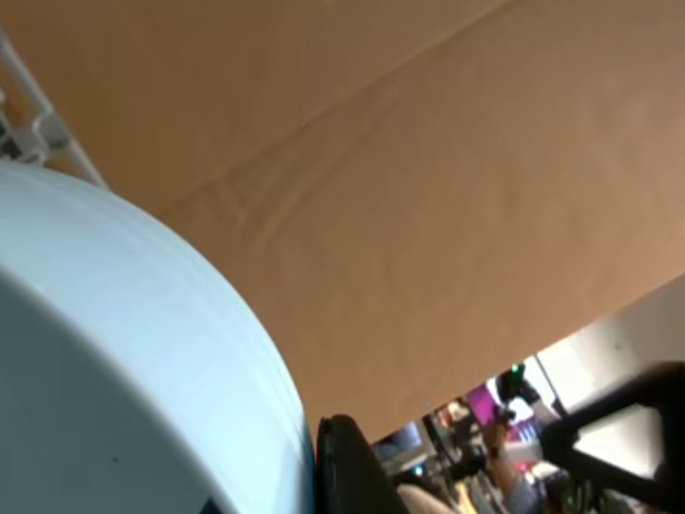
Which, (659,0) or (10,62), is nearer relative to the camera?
(10,62)

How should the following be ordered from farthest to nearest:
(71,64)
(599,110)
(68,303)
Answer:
(599,110), (71,64), (68,303)

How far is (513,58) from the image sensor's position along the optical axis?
709 millimetres

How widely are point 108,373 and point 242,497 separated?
0.060 ft

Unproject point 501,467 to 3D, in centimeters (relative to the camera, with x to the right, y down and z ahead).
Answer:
(57.6, 76.3, 233.5)

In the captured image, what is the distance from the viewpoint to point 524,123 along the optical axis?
733 mm

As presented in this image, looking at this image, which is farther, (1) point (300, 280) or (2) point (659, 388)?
(1) point (300, 280)

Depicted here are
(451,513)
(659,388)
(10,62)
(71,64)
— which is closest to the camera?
(659,388)

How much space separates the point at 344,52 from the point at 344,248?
9.08 inches

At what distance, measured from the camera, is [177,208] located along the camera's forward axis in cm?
73.6

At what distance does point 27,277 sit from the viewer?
0.06 metres

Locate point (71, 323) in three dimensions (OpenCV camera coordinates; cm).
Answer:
(-2.7, 0.7, 6.1)

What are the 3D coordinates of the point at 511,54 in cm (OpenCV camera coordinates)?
(19.1, -23.0, 70.8)

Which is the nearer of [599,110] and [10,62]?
[10,62]

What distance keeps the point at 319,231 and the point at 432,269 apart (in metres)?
0.15

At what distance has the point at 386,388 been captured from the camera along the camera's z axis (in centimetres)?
82.1

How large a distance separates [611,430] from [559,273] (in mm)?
554

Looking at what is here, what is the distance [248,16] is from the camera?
2.203 feet

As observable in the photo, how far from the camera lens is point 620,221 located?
2.556 ft

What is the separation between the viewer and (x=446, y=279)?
2.575 ft

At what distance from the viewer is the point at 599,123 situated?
739 mm

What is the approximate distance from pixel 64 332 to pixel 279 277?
27.99 inches

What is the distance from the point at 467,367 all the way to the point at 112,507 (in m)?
0.74
